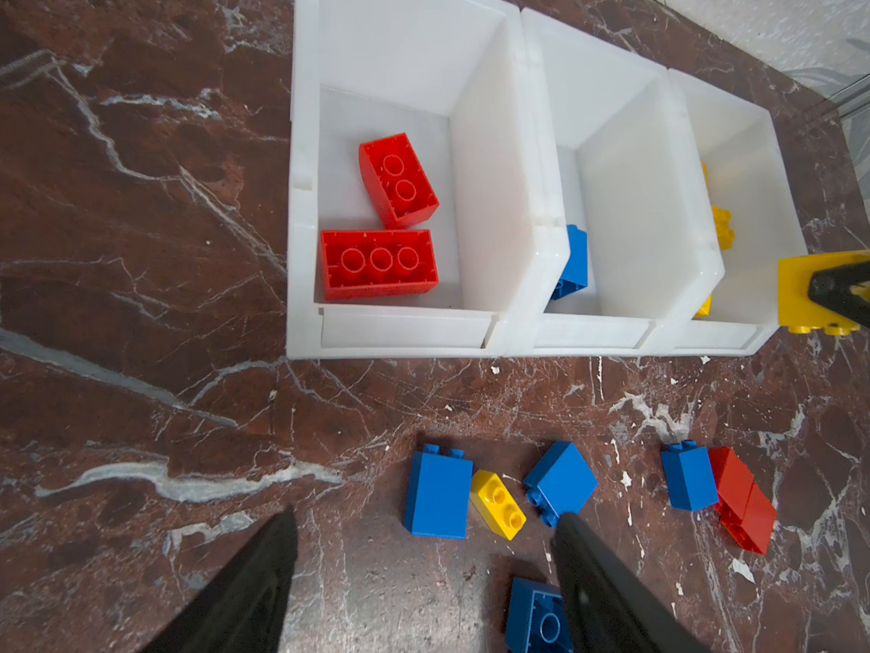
Q1. If the gripper moves 3 centimetres in the direction it points, is it still short of the loose bricks, or not?
A1. yes

Q2. is it lined up with the loose bricks within 3 centimetres or not
A2. no

